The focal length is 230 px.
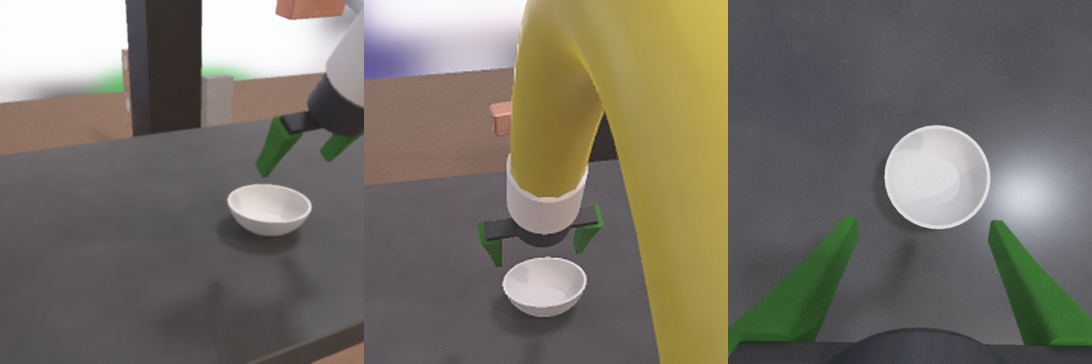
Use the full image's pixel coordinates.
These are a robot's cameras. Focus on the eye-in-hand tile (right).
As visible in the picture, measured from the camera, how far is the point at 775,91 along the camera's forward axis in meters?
0.27

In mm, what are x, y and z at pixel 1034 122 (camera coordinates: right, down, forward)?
(144, -69, 251)

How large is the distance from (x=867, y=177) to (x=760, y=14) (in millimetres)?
244

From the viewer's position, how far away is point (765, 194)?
252mm

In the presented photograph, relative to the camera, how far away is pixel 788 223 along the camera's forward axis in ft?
0.81

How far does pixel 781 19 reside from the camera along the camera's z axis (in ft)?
0.96

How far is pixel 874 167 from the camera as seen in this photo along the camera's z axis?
251mm

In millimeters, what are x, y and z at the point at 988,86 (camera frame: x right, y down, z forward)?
(93, -113, 262)

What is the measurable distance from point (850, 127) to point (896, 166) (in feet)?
0.25

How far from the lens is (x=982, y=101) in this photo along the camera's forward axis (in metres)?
0.26

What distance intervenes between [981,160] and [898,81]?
137 millimetres

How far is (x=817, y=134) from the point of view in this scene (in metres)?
0.26

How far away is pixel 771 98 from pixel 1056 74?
333 mm

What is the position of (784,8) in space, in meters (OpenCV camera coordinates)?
(-0.152, -0.212, 0.294)

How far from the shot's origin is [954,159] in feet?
0.79

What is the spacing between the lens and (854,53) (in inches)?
10.96
